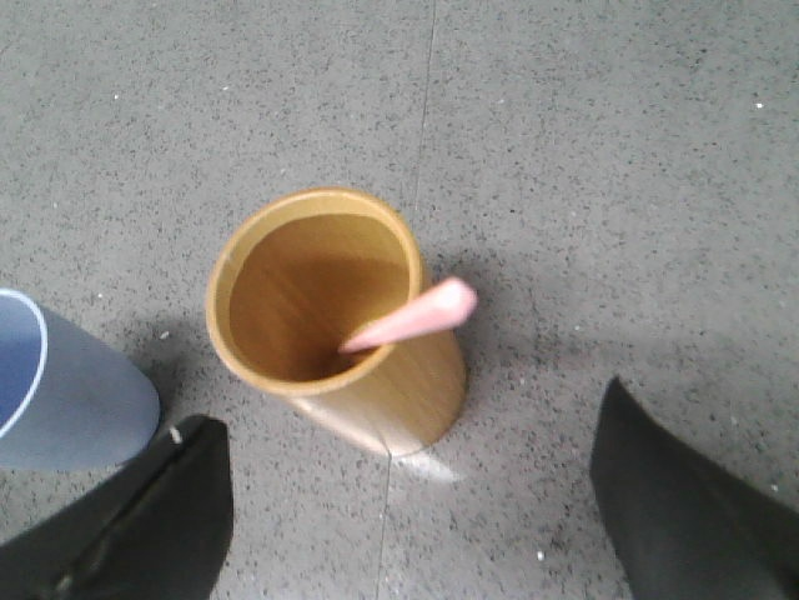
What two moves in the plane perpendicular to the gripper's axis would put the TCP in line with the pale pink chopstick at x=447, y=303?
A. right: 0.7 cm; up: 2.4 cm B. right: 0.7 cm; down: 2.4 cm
A. right: 0.7 cm; up: 2.4 cm
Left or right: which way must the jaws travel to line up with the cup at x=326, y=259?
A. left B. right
A. left
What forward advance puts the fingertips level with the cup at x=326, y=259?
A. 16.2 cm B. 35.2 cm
A. 16.2 cm
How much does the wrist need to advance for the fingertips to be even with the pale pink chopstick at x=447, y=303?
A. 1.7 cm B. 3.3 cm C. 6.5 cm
A. 1.7 cm
